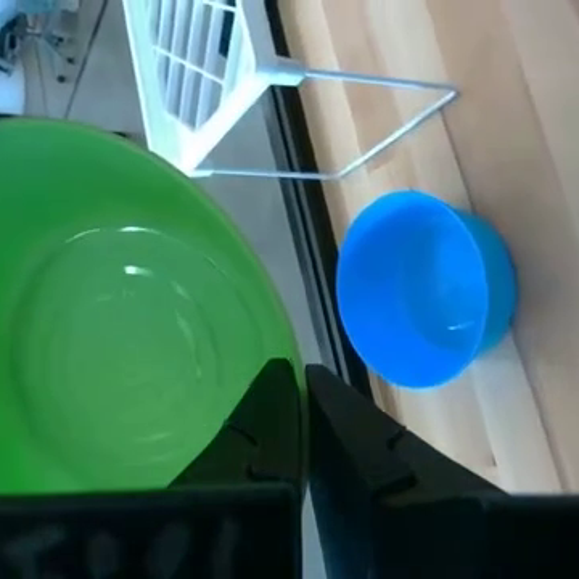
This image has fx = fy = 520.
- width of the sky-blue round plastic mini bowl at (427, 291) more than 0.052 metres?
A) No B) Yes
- B)
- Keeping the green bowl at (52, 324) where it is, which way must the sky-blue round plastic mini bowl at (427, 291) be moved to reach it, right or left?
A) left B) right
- A)
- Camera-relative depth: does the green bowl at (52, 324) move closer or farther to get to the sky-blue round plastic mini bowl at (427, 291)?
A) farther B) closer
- A)
